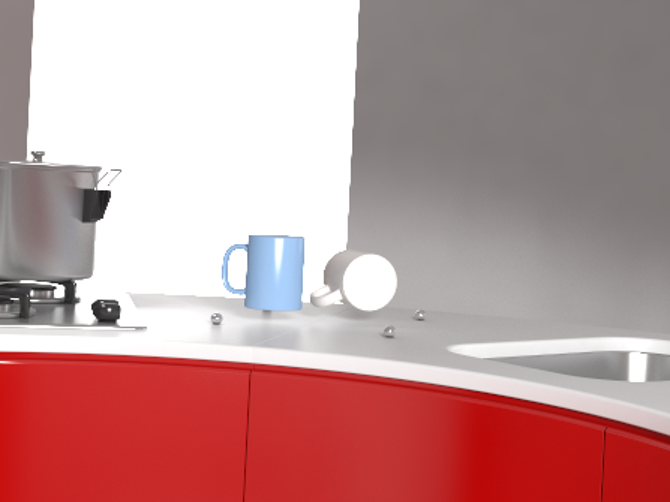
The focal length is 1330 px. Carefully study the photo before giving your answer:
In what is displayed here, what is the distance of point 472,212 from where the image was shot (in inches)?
205

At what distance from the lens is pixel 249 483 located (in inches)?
62.3

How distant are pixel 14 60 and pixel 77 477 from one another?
4310mm

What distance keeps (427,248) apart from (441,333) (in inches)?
136

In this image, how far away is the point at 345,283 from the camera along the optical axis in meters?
1.84

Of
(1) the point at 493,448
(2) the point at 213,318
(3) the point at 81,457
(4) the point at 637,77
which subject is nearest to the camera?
(1) the point at 493,448

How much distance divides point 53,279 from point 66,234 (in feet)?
0.22

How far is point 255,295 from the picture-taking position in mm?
1816

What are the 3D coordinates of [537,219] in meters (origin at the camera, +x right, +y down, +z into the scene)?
(0.79, -0.12, 5.16)

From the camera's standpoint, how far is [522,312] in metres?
5.19

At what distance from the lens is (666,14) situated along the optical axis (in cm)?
502

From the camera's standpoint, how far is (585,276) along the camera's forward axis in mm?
5131

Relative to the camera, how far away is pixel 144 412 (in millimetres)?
1597

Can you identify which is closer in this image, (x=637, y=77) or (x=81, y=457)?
(x=81, y=457)

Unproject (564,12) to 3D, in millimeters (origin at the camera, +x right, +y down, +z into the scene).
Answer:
(891, -926, 5107)

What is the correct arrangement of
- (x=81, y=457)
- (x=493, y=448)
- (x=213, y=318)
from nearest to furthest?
1. (x=493, y=448)
2. (x=81, y=457)
3. (x=213, y=318)

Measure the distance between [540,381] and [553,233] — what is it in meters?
3.80

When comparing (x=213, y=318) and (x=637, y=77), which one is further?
(x=637, y=77)

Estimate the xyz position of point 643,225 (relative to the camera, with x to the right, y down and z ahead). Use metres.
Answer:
(1.18, -0.10, 5.07)

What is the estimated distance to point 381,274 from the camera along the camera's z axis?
6.09 ft

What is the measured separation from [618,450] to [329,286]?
0.69 metres

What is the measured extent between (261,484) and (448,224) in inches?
146

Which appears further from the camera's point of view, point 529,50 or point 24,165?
point 529,50
